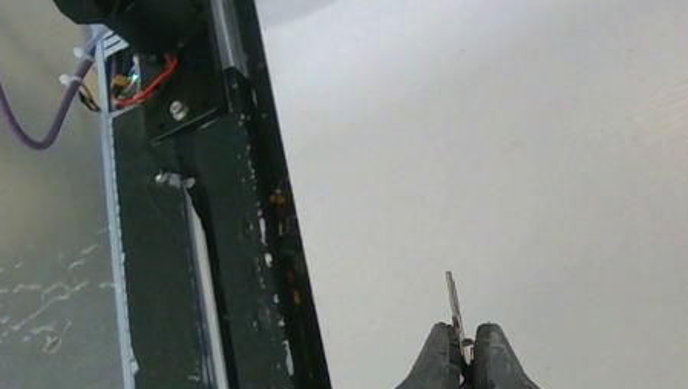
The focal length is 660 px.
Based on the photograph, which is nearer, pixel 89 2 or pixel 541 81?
pixel 541 81

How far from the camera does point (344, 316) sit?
43.4cm

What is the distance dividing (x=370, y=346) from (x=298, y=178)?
14.2cm

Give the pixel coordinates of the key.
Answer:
(454, 308)

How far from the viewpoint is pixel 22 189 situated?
24.36 inches

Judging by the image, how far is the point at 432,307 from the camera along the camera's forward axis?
40.7 cm

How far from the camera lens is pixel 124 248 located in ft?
1.76

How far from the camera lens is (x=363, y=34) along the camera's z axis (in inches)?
20.48

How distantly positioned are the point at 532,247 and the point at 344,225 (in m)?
0.13

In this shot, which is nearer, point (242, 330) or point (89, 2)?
point (242, 330)

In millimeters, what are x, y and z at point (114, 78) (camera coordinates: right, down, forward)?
(-190, -96, 616)

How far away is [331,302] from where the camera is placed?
17.41 inches

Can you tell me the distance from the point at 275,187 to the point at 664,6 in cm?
30.0

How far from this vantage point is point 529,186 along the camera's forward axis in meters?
0.41

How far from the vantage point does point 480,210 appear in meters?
0.42

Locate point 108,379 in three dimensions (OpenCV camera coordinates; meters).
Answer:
(-0.164, 0.132, 0.495)

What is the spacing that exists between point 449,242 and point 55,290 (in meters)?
0.32

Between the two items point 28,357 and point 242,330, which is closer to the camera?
point 242,330
